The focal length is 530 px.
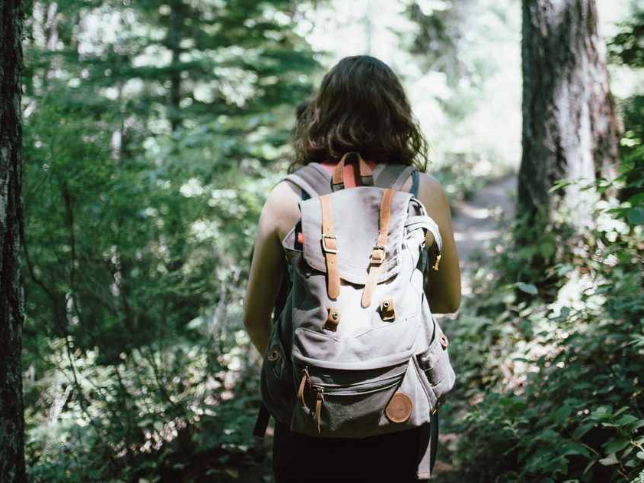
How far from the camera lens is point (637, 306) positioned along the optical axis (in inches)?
110

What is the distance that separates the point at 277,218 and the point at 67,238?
97.6 inches

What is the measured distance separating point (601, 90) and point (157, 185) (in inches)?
145

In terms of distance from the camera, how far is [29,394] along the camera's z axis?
3.56m

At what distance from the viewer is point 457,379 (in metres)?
3.79

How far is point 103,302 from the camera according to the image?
3678 mm

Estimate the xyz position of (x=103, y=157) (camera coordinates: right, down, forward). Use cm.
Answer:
(-148, -57, 370)

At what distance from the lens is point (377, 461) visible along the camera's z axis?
1.65m

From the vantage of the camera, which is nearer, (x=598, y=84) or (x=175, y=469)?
(x=175, y=469)

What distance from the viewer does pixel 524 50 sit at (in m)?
4.27

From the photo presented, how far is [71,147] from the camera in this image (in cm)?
347

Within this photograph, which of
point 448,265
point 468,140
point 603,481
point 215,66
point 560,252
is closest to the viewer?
point 448,265

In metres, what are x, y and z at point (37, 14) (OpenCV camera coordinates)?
(-4.07, -3.25, 7.85)

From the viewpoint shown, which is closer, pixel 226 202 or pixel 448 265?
pixel 448 265

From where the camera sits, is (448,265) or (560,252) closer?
(448,265)

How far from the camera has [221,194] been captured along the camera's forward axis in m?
5.99

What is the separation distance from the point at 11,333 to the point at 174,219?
2412mm

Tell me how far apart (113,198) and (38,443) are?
1574mm

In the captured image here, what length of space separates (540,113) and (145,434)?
145 inches

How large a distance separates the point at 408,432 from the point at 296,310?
55 centimetres

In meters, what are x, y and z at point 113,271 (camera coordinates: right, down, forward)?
(-1.40, 0.20, 3.65)

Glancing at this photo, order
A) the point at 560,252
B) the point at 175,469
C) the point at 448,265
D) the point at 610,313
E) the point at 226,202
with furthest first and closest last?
the point at 226,202, the point at 560,252, the point at 175,469, the point at 610,313, the point at 448,265

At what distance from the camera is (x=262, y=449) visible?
3.76 m
